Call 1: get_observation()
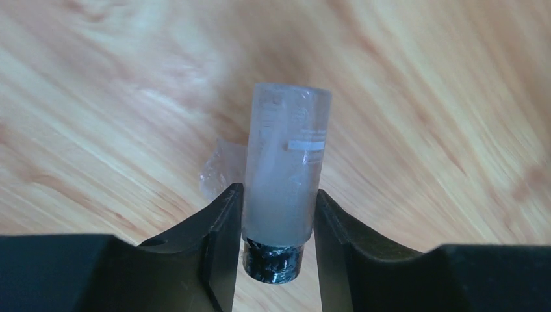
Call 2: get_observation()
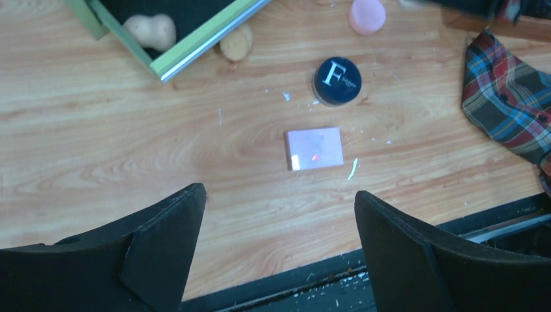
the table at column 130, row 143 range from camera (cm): 33
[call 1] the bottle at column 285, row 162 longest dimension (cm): 9
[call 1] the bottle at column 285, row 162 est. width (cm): 3
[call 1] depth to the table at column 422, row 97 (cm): 16
